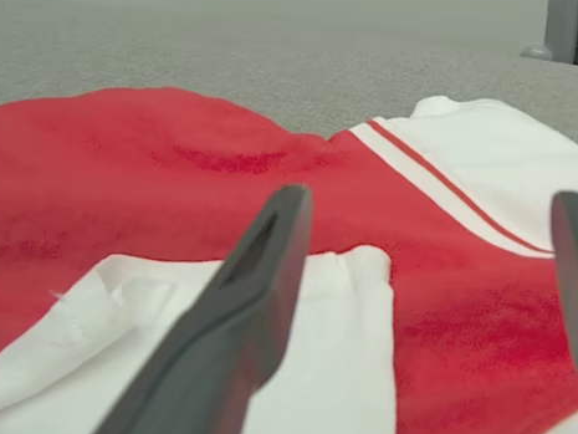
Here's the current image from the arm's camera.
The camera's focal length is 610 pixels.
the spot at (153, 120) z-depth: 29.4 centimeters
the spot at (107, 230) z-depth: 23.8 centimeters
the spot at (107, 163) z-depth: 27.8 centimeters
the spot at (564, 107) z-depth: 30.6 centimeters
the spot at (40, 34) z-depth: 47.9 centimeters
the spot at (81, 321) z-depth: 21.0 centimeters
